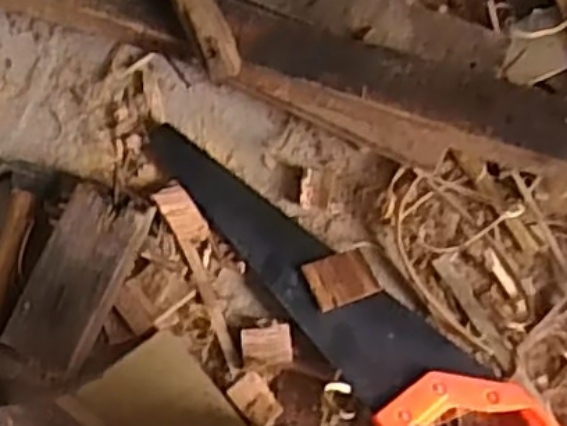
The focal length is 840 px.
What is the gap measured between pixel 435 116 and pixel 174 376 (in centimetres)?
30.1

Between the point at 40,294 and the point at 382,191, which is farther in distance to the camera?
the point at 382,191

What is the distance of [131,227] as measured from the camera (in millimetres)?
677

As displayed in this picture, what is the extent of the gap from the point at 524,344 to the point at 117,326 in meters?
0.345

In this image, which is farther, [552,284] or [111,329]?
[552,284]

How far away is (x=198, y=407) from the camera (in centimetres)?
67.4

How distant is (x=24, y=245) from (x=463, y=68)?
0.403 metres

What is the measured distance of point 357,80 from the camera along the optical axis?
2.356 feet

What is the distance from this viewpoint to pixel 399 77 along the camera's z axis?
730 mm

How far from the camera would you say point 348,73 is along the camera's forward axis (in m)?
0.721

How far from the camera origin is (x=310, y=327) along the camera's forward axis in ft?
2.354

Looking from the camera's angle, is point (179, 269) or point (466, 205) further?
point (466, 205)

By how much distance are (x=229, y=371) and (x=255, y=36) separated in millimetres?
282

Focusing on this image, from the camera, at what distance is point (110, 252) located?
0.667m

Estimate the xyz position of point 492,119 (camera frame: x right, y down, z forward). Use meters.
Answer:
(0.166, -0.076, 0.726)

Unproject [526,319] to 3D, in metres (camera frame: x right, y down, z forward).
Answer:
(0.203, 0.091, 0.766)

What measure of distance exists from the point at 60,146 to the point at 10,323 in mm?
180

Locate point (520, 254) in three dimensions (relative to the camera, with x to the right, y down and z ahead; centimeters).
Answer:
(20.4, 3.6, 78.7)

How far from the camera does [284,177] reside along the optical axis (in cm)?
77.4

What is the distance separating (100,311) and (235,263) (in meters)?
0.125

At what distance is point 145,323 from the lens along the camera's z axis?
693 mm
